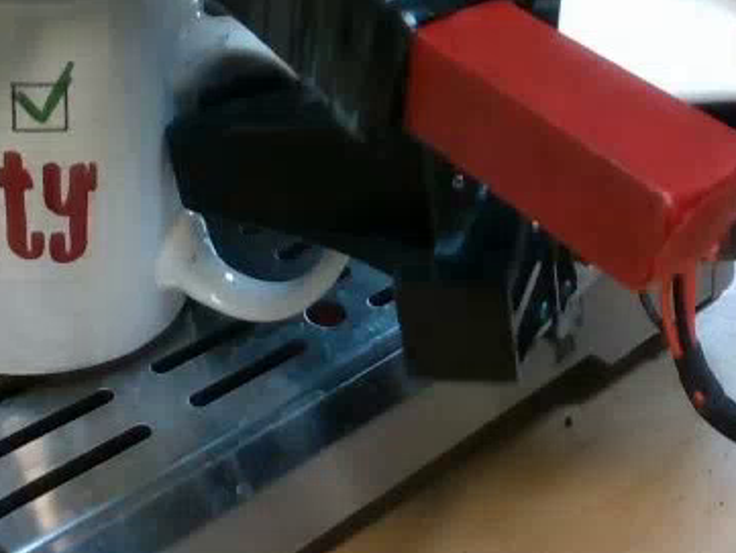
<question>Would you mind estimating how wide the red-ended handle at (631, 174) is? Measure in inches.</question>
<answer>0.9 inches</answer>
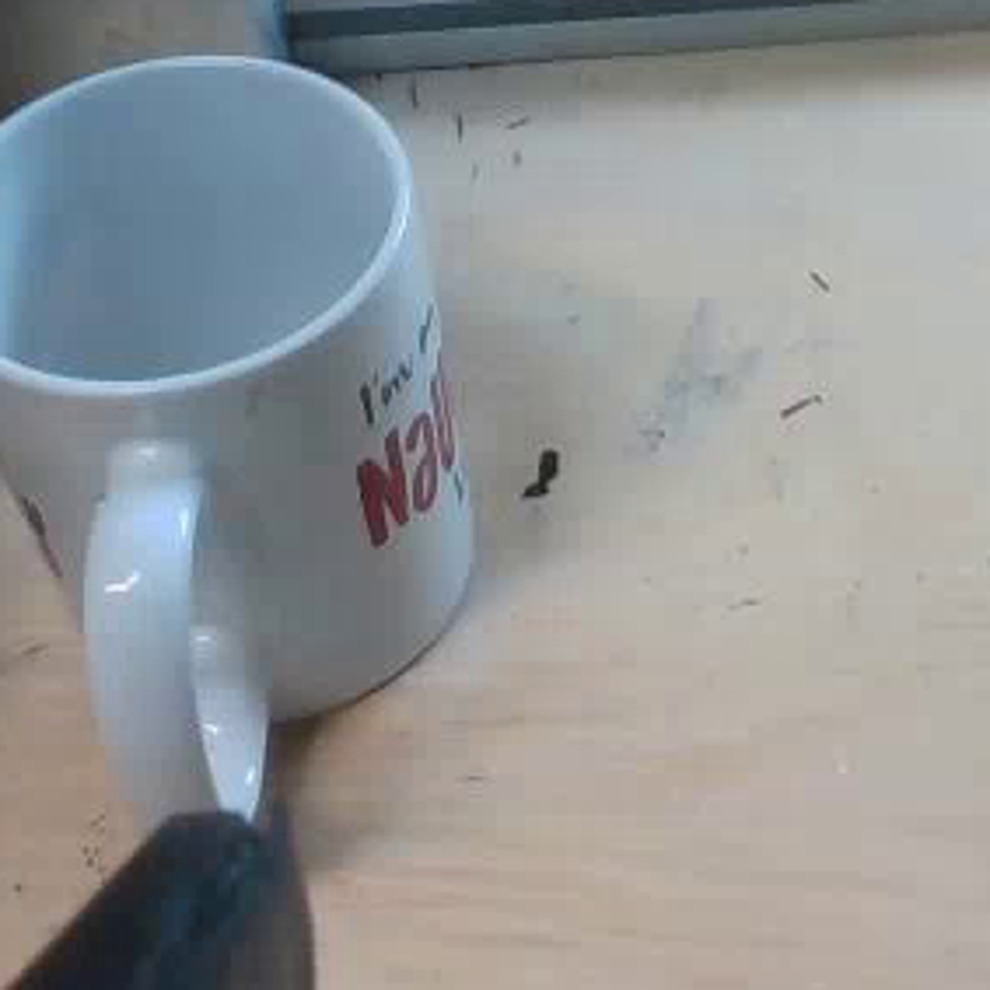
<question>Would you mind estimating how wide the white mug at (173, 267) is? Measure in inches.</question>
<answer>3.0 inches</answer>
